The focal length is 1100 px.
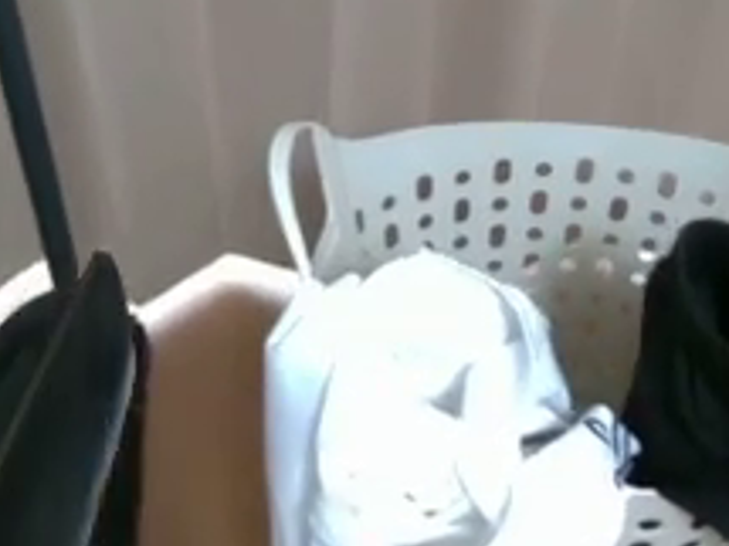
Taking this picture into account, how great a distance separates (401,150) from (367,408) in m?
0.284

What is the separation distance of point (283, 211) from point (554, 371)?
0.199m

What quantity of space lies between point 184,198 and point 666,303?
604 mm

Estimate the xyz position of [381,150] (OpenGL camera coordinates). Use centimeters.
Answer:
(1.6, 9.2, -85.4)

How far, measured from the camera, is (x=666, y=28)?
102.5cm

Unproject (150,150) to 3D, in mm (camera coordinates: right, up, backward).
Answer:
(-197, 112, -1060)

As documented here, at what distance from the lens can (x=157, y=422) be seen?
109.0 cm

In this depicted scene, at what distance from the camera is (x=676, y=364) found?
2.069 ft

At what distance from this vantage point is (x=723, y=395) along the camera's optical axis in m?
0.608

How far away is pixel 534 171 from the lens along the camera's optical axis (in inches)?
36.40

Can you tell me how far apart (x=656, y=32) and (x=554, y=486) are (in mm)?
573

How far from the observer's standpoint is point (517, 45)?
1018 millimetres

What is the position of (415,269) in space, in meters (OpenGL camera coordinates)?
(0.033, 0.001, -0.683)

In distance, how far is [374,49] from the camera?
102.5 cm

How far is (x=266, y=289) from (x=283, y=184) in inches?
20.72

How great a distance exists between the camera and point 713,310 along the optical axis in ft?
2.180

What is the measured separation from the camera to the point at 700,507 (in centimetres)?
60.4
